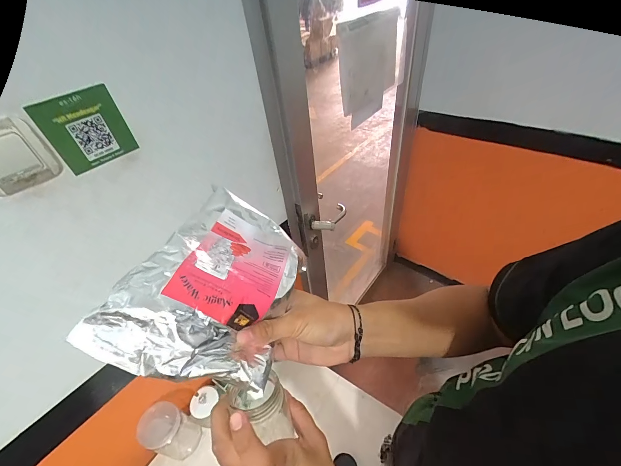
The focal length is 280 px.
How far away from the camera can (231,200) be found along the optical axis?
395 mm

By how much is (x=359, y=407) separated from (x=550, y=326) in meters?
0.638

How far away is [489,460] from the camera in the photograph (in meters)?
0.270

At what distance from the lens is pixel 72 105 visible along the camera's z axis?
0.386 metres

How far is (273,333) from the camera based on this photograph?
1.014 ft

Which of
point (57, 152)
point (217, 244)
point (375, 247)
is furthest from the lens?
point (375, 247)

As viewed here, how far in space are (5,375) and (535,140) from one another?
1783mm

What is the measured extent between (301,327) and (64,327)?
1.622 ft

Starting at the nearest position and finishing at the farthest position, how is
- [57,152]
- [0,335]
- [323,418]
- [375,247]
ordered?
[57,152] < [0,335] < [323,418] < [375,247]

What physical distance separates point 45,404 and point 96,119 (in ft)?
1.662

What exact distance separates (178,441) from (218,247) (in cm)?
69.8

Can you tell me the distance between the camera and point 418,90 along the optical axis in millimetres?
1132

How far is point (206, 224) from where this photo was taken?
0.360m

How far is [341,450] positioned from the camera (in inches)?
27.09

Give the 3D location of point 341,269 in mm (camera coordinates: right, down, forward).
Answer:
(227, 275, 2112)

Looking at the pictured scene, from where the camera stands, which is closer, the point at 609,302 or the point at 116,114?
the point at 609,302

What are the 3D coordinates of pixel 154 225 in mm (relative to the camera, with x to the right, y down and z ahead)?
(-305, -15, 556)

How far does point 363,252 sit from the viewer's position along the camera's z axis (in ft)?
6.917

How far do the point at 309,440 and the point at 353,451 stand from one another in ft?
1.621

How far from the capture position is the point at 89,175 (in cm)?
42.7

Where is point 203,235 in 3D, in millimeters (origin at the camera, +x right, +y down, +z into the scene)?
(-131, 3, 349)

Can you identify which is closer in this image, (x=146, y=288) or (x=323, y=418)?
(x=146, y=288)

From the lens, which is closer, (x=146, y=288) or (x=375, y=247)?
(x=146, y=288)
